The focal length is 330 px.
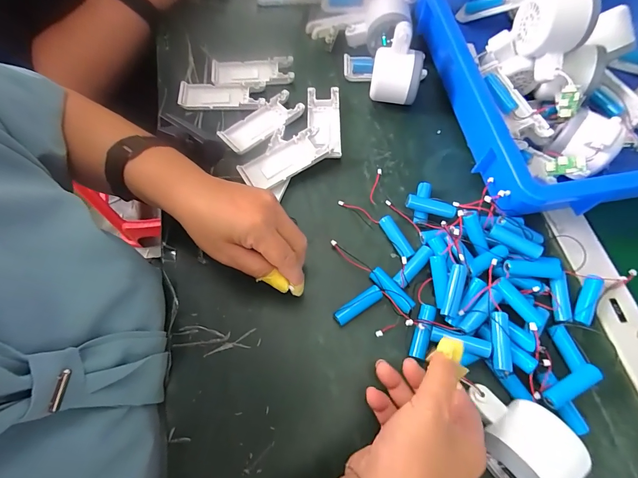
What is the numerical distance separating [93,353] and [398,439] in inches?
8.32

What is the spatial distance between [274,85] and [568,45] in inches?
12.81

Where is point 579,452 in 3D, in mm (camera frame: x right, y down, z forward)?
(180, 148, 231)

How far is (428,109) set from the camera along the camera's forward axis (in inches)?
16.34

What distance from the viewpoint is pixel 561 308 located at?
0.310 m

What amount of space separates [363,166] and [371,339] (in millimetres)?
196

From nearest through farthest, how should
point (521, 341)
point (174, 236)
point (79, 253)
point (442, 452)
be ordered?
1. point (442, 452)
2. point (79, 253)
3. point (521, 341)
4. point (174, 236)

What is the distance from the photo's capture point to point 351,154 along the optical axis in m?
0.397

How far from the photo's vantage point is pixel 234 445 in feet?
0.916

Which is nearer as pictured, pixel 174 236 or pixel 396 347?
pixel 396 347

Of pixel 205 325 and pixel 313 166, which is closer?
pixel 205 325

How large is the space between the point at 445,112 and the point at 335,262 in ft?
0.766

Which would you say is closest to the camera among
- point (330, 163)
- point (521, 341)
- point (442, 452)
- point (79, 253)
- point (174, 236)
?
point (442, 452)

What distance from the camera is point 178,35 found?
1.529 feet

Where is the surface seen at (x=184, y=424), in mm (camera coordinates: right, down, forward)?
(-114, 158, 283)

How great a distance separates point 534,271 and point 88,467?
378 millimetres

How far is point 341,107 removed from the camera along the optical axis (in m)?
0.419

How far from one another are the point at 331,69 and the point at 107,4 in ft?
0.998

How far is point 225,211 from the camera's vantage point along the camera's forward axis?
0.874 ft

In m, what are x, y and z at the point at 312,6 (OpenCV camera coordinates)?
(-0.010, -0.344, 0.492)

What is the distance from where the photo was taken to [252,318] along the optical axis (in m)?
0.320

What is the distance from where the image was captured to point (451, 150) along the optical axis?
0.400m

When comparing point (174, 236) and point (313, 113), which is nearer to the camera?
point (174, 236)
